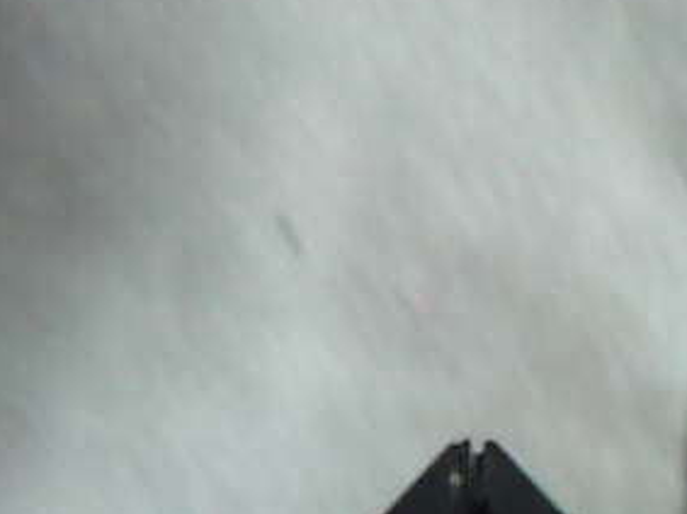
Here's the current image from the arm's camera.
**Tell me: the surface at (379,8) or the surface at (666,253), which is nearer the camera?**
the surface at (379,8)

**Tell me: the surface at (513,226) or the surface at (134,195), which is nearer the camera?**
the surface at (134,195)

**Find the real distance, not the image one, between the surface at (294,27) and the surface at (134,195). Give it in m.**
~0.060 m

